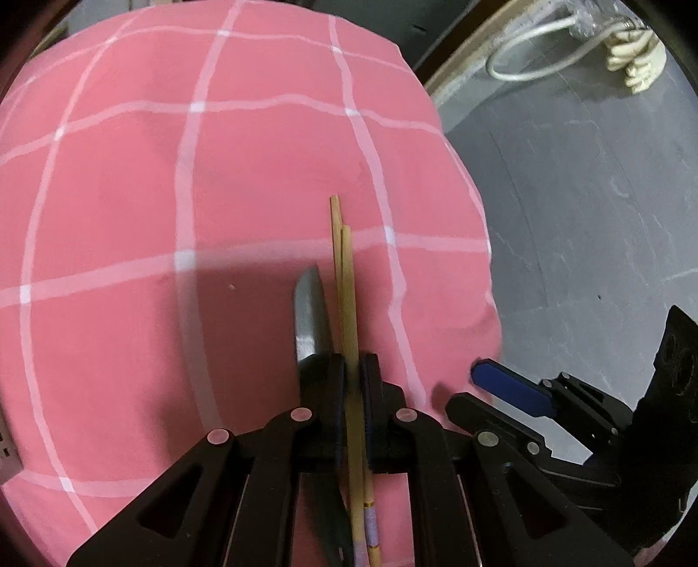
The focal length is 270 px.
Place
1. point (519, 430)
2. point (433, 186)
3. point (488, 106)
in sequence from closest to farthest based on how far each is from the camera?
point (519, 430)
point (433, 186)
point (488, 106)

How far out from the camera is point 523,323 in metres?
0.585

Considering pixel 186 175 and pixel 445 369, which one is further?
pixel 445 369

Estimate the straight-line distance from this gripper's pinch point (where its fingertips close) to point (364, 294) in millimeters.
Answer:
38

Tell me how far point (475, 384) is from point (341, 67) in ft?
0.927

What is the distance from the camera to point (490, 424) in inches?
4.39

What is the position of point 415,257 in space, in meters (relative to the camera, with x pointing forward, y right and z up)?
(0.159, 0.040, 0.022)

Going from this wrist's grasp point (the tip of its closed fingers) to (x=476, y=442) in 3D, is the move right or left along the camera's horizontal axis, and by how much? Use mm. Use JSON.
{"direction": "right", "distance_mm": 39}

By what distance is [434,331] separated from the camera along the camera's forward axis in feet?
0.516

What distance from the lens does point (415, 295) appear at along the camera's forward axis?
153 mm

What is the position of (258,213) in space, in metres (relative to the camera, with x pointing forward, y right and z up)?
(0.131, -0.049, 0.043)

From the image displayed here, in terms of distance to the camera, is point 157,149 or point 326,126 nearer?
point 157,149

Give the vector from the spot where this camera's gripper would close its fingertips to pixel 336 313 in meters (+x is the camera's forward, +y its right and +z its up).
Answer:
(0.007, -0.007, 0.025)

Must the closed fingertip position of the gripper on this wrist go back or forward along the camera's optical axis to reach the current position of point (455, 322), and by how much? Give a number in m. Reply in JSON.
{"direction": "forward", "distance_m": 0.037}

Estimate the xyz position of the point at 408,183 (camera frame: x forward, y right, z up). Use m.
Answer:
(0.174, 0.041, 0.078)

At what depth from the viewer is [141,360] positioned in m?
0.096

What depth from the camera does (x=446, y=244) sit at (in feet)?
0.584

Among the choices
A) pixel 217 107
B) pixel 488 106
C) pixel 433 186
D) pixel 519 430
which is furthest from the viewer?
pixel 488 106

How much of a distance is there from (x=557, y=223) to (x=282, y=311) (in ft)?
2.069

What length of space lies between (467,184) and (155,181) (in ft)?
0.778

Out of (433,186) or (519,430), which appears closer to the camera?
(519,430)

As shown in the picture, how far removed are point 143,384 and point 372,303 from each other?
12.8 cm

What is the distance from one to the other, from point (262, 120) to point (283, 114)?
0.016m

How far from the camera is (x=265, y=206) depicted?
0.133 meters

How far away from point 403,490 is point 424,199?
0.644 ft

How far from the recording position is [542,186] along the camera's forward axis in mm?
475

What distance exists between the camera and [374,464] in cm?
7.1
